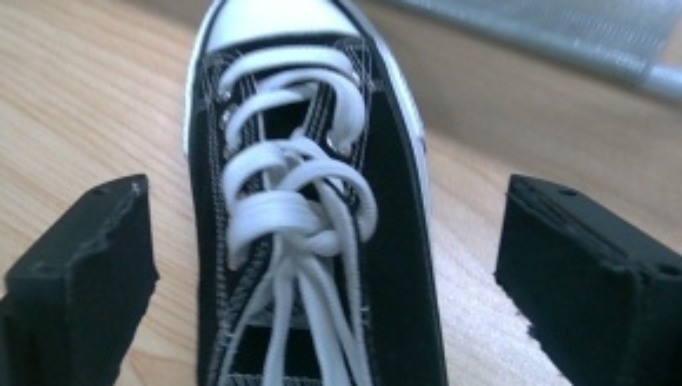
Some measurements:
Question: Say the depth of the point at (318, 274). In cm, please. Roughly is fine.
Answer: Approximately 14 centimetres.

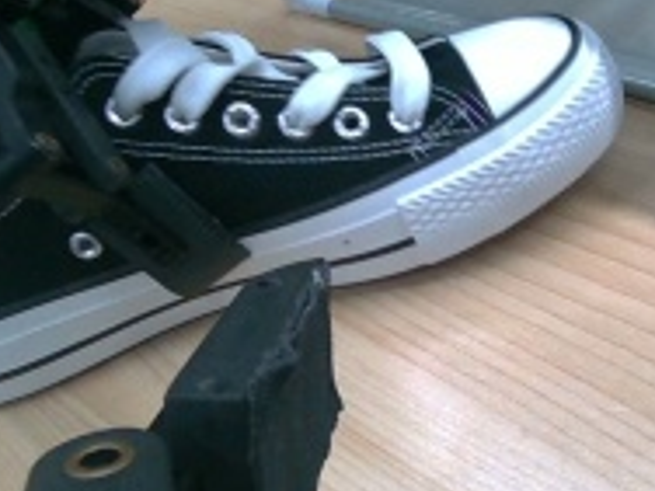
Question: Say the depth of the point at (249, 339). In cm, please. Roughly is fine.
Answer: Approximately 8 centimetres.

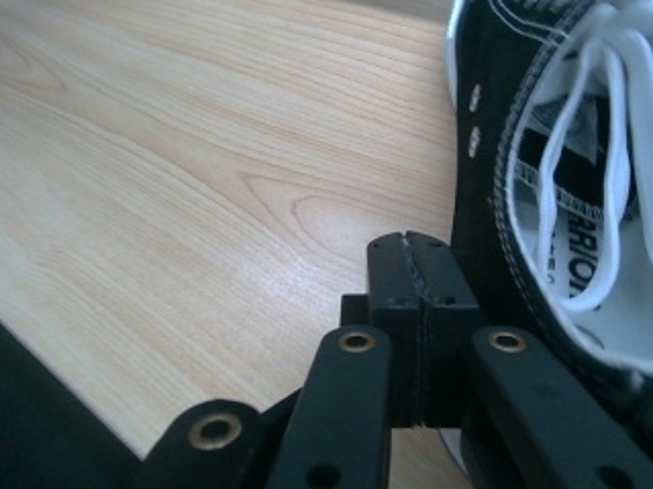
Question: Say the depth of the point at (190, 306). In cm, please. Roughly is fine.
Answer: Approximately 16 centimetres.

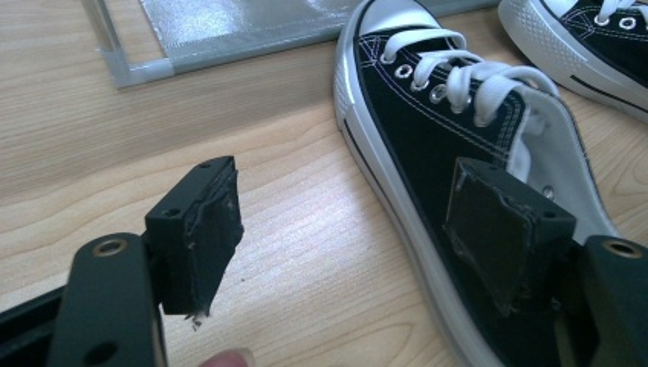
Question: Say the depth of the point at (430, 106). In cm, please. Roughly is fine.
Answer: Approximately 17 centimetres.

